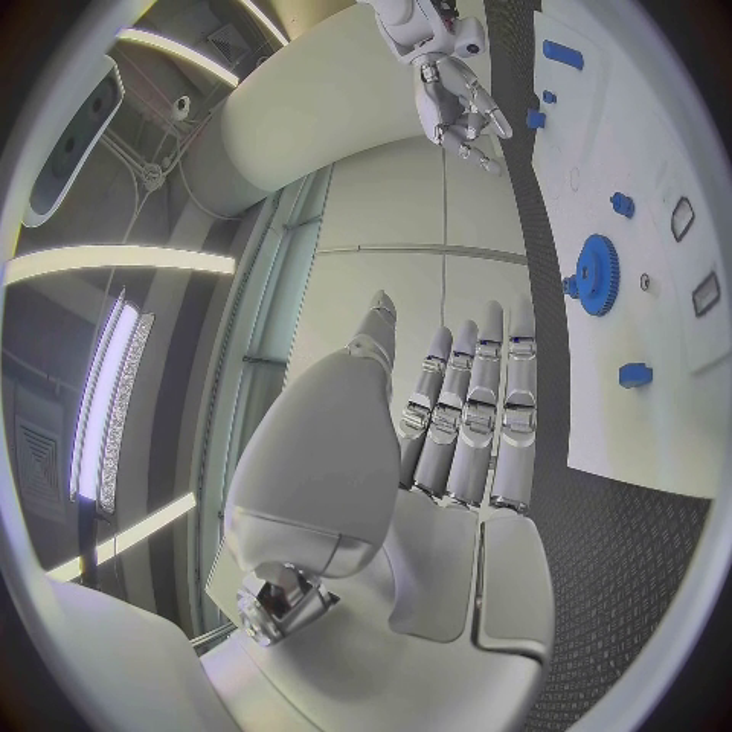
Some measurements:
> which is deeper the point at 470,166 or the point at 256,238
The point at 256,238.
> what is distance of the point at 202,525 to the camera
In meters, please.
1.5 m.
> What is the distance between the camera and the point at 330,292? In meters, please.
1.2 m.
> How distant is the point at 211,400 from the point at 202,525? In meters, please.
1.1 m.
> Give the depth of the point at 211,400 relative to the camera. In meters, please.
1.5 m.
